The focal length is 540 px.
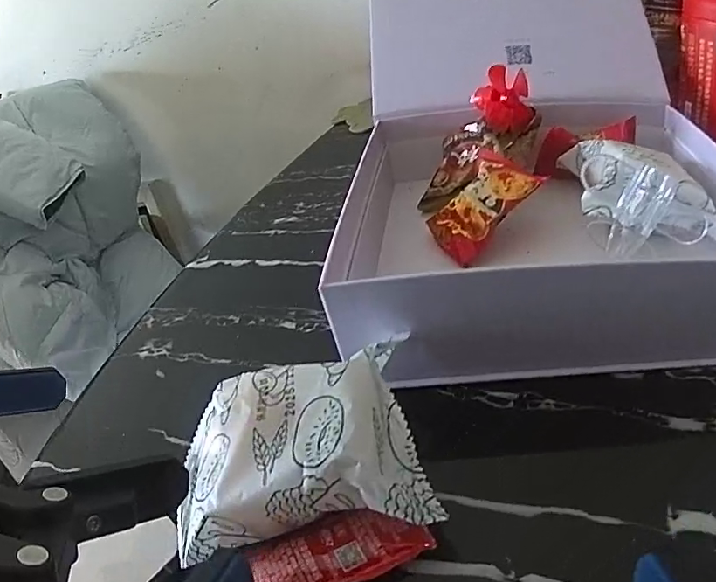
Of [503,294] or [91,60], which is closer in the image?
[503,294]

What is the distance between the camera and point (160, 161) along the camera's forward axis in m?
0.904

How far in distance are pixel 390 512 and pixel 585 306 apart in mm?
114

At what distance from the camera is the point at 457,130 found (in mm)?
354

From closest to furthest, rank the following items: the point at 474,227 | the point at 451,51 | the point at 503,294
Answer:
the point at 503,294
the point at 474,227
the point at 451,51

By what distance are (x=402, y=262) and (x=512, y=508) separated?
176mm

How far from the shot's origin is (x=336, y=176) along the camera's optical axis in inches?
18.54

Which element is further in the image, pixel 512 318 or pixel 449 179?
pixel 449 179

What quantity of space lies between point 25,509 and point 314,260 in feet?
0.888

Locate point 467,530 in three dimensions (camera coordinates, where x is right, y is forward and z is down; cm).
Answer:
(3.9, 17.8, 8.6)

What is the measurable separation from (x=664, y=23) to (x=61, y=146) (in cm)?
83.0

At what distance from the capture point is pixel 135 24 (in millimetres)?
748

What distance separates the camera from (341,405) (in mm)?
183

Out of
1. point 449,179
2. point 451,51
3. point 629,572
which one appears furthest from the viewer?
point 451,51

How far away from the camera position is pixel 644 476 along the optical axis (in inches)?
6.87

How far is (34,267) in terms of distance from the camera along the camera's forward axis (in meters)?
0.686

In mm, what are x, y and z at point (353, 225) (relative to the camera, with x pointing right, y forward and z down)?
(-3, 283, -34)

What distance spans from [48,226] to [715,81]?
0.837 meters

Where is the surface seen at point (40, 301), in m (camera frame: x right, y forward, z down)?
(-0.441, 0.653, -0.009)

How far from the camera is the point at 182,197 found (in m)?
0.939

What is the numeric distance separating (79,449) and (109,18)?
784 millimetres

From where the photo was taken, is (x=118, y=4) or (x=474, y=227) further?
(x=118, y=4)

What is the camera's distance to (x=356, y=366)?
0.193 metres
